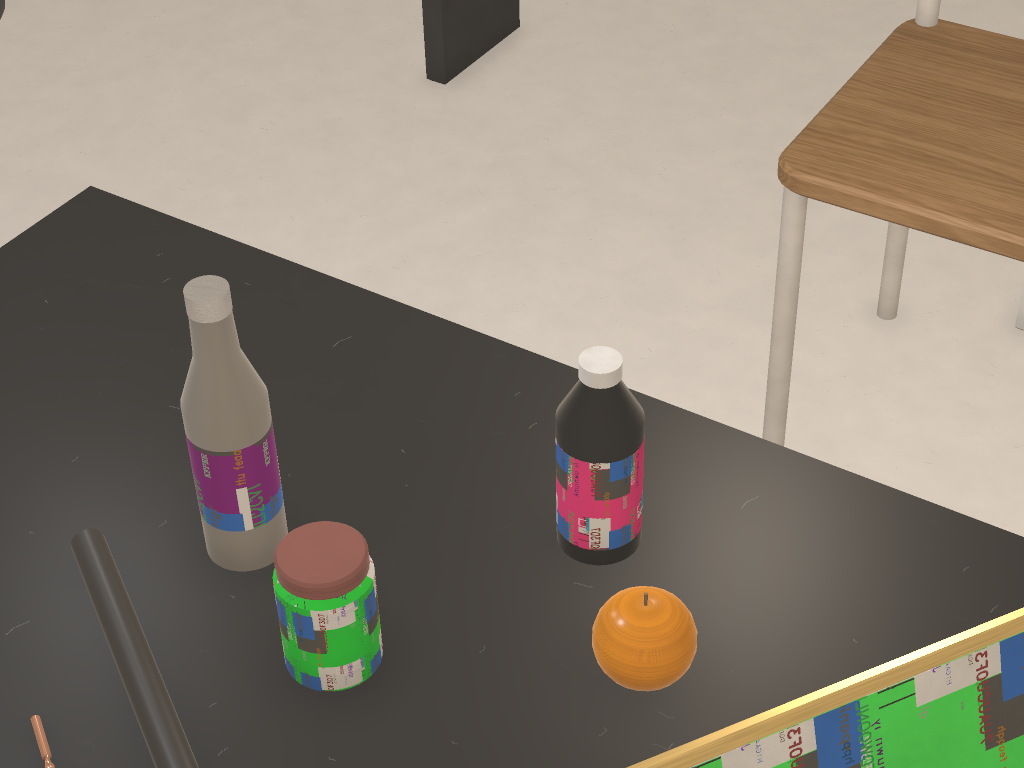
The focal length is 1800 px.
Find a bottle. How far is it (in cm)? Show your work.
Position in the image: (229, 436)
Edge pixels: (185, 430), (270, 416)
Size in pixels = sqrt((270 - 185)**2 + (430 - 416)**2) = 86 px
Physical size ~ 5.8 cm
Depth = focal length * physical size / size in pixels = 1800 * 5.8 / 86 = 121.4 cm
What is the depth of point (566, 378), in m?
1.46
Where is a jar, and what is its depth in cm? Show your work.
Position in the image: (327, 606)
Edge pixels: (317, 522), (336, 690)
Size in pixels = sqrt((336 - 317)**2 + (690 - 522)**2) = 169 px
Physical size ~ 11.5 cm
Depth = focal length * physical size / size in pixels = 1800 * 11.5 / 169 = 122.5 cm
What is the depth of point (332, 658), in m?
1.18
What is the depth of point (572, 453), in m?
1.23
